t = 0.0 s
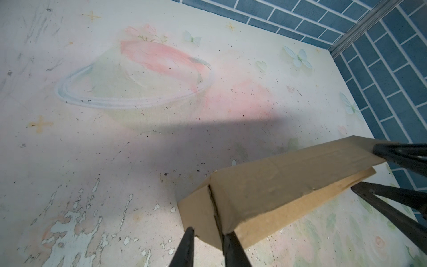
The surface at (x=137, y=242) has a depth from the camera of 192 millimetres.
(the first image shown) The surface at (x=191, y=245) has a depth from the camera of 77 millimetres.
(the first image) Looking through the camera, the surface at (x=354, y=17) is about 536 millimetres away.
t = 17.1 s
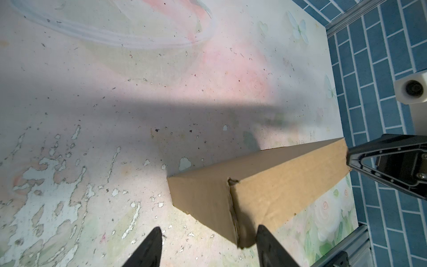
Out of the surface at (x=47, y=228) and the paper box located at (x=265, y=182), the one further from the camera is the surface at (x=47, y=228).
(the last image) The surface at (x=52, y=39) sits 172 millimetres from the camera.
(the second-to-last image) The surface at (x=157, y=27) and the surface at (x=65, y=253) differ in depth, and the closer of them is the surface at (x=65, y=253).
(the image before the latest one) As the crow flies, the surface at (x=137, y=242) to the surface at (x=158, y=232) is 28 millimetres.
